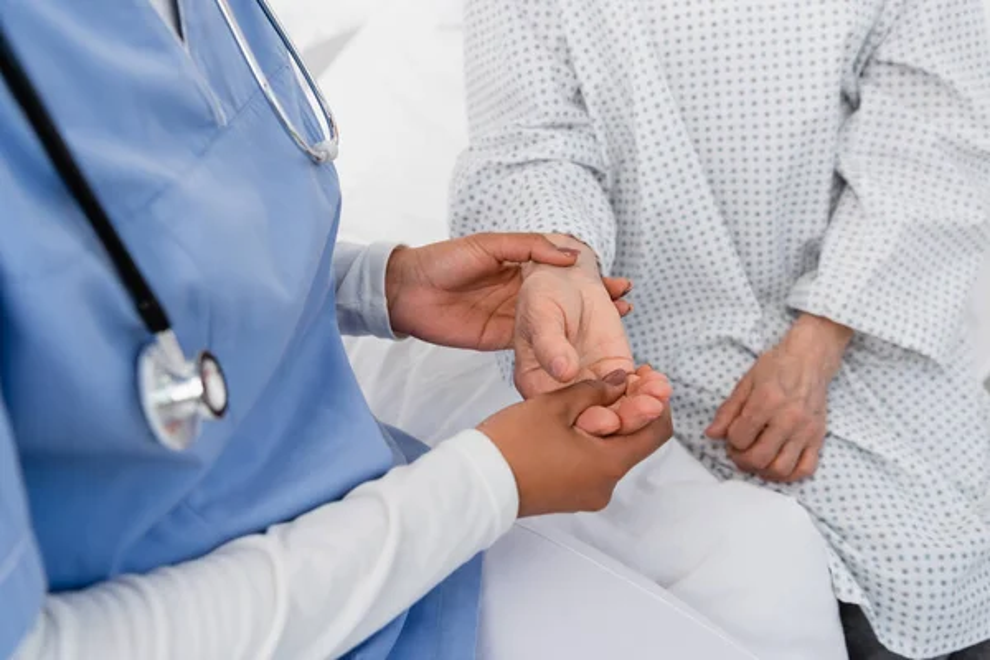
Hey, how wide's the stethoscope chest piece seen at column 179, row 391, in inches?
Just about 2 in.

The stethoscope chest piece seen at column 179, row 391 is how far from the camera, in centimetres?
Close to 60 cm.

